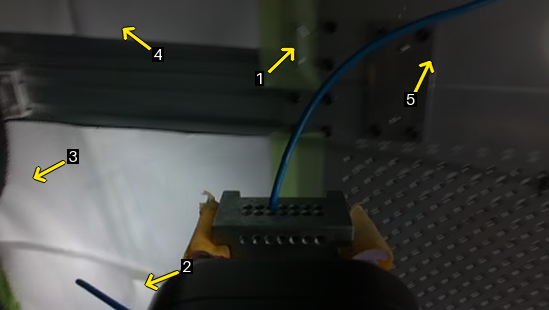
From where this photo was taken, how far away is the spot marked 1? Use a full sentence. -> By my estimate, the spot marked 1 is 33.0 cm from the camera.
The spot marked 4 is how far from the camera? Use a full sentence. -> The spot marked 4 appears at a camera distance of 36.3 cm.
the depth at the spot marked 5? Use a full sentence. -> The estimated depth of the spot marked 5 from the camera is 31.2 cm.
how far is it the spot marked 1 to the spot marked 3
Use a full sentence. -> The distance separating the spot marked 1 and the spot marked 3 is roughly 34.4 cm.
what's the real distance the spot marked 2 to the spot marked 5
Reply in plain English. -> Straight-line distance, the spot marked 2 to the spot marked 5: 40.0 cm.
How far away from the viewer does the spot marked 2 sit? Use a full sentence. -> The spot marked 2 lies at roughly 48.1 cm from the camera.
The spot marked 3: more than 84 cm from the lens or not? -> No.
